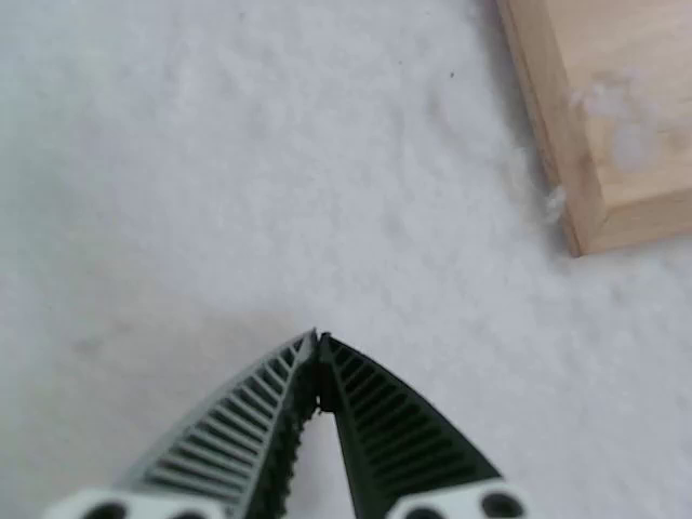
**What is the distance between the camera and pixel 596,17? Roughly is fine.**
around 14 cm

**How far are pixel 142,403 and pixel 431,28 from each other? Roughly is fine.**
around 14 cm

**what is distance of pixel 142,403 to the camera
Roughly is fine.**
around 14 cm

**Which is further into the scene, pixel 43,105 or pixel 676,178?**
pixel 43,105

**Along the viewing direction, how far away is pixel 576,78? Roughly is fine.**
around 14 cm

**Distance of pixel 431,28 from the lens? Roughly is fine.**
around 15 cm

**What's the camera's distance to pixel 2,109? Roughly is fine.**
around 16 cm

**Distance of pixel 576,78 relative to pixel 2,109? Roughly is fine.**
around 18 cm

